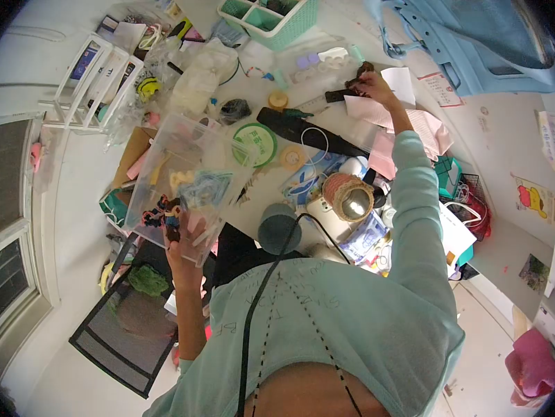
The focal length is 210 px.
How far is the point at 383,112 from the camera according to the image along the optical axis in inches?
17.92

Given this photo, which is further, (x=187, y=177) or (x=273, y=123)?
(x=273, y=123)

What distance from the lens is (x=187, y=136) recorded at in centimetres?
48.3

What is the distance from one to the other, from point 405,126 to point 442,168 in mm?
221

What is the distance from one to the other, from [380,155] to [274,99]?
0.29 meters

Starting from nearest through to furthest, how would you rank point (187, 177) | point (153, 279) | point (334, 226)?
point (187, 177), point (334, 226), point (153, 279)

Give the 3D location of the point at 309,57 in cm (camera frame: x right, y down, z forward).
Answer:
(7.5, -35.4, 40.2)

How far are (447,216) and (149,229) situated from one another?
75.6 centimetres

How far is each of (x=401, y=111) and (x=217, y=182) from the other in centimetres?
37.3

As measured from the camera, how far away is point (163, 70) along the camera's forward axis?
1.243ft

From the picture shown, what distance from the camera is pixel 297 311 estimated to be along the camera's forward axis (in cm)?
24.7

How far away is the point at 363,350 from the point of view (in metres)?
0.17

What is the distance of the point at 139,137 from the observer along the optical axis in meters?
0.33

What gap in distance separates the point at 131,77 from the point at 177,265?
0.46 metres

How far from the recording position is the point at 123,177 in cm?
36.2

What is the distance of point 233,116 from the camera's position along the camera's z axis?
442 millimetres

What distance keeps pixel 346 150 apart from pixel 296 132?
13.0 centimetres

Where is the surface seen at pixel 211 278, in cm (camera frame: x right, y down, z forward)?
(-29.0, 30.7, 86.8)

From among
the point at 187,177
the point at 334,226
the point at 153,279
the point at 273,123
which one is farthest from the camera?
the point at 153,279

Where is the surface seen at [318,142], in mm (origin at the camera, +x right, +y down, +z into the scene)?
(99, -160, 496)

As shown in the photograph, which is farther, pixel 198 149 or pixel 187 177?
pixel 198 149

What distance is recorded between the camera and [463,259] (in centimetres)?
50.8

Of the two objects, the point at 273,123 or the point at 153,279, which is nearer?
the point at 273,123
